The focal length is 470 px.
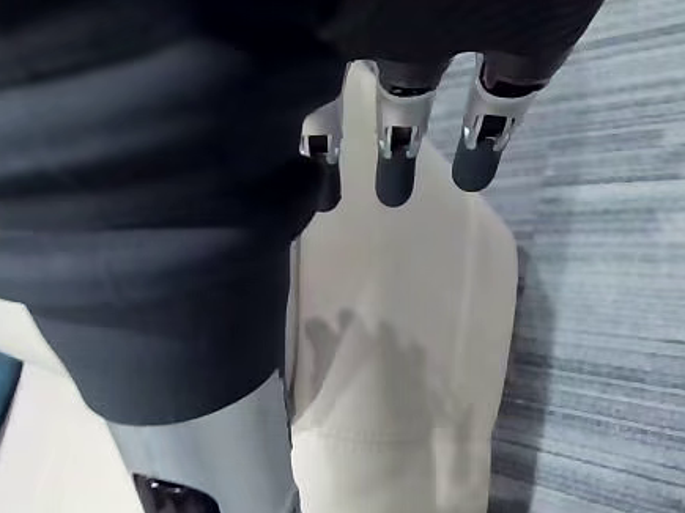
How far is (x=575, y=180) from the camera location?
66.5 centimetres

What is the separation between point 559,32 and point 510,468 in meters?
0.634

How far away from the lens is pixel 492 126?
0.493 ft

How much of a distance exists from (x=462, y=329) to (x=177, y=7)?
492 millimetres

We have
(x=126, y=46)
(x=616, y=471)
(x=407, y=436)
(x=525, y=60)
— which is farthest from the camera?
(x=616, y=471)

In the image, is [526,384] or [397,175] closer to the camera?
[397,175]

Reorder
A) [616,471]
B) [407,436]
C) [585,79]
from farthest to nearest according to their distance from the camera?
[585,79] > [616,471] > [407,436]

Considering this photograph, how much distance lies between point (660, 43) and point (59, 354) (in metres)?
0.807

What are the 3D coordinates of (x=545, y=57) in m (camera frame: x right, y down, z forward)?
(0.037, -0.037, 0.093)

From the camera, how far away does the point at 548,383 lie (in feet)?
2.003

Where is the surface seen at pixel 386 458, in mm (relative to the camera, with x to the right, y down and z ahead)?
(34, 155, 354)

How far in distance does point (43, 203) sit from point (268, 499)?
0.173ft

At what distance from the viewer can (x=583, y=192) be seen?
655 mm

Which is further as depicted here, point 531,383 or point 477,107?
point 531,383

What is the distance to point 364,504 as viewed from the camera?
33.1 centimetres

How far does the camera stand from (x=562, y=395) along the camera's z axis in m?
0.599

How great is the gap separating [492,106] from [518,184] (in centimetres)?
60.8

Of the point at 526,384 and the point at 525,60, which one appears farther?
the point at 526,384

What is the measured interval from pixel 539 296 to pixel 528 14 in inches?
24.64

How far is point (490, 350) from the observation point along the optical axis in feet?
1.870

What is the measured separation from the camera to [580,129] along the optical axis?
684 mm

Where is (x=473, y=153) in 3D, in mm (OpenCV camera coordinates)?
(44, -34, 167)

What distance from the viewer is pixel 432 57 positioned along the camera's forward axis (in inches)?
3.19
